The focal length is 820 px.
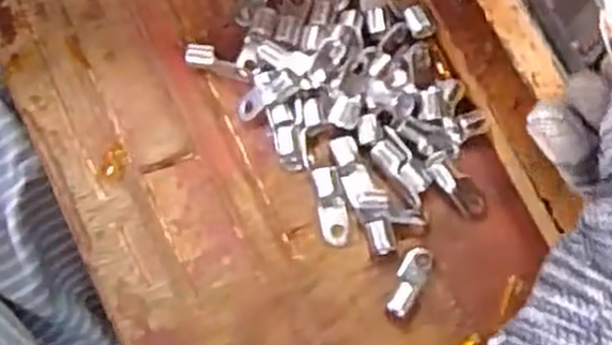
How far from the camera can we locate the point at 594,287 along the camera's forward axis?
20.2 cm

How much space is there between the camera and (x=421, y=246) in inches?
13.97

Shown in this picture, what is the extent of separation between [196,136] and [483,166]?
0.126 m

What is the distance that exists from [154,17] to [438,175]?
0.148 metres

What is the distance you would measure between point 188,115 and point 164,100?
1.3 cm

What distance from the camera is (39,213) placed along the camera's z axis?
1.534 feet

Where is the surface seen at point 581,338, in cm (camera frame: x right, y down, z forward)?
(6.5, 3.9, 20.1)

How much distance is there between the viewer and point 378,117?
1.175 feet

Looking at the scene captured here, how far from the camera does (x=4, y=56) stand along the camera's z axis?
14.66 inches

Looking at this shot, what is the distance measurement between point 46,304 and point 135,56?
0.579ft

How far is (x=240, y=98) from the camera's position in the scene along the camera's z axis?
367 mm

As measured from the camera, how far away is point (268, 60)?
14.42 inches

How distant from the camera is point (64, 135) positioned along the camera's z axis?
359mm

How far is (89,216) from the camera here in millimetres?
349

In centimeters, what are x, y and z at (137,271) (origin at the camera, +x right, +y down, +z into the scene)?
(-7.1, 4.1, 34.4)

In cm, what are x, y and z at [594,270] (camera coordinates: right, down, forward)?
(6.9, 2.3, 20.4)

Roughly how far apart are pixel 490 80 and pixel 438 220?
0.064m

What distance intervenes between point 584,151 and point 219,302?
165mm
